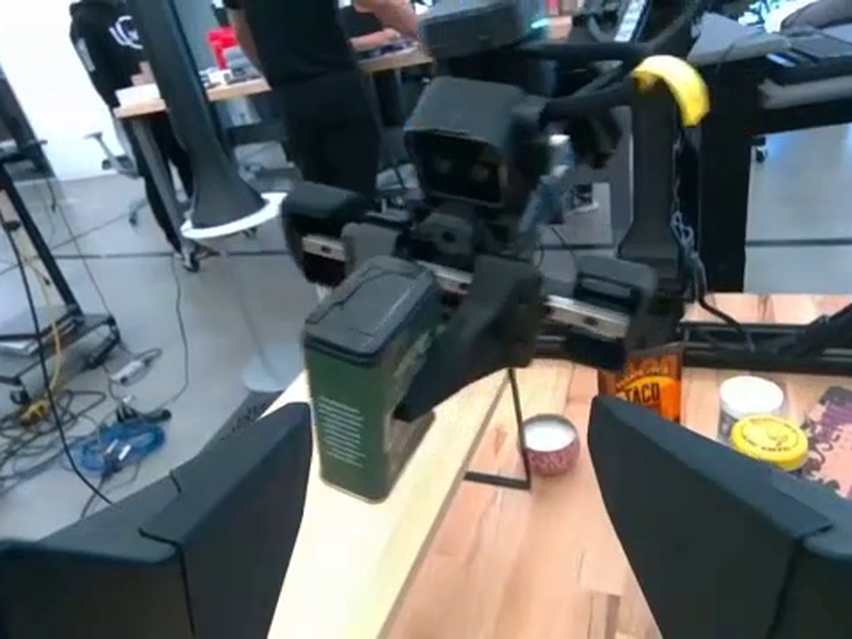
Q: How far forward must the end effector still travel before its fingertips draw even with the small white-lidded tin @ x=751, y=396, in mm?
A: 318 mm.
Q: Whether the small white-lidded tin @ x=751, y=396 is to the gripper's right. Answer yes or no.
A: Yes.
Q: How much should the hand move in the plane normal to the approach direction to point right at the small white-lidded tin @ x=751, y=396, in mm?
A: 266 mm to the right; 156 mm down.
